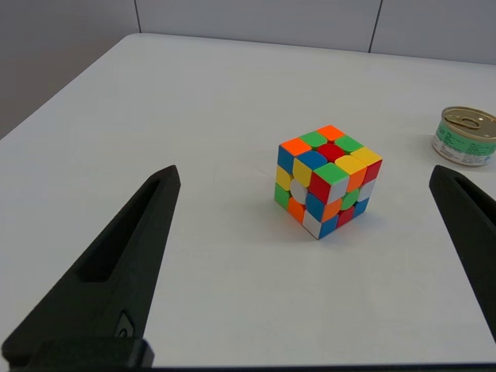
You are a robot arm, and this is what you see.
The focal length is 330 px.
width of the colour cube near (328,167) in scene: 0.087 m
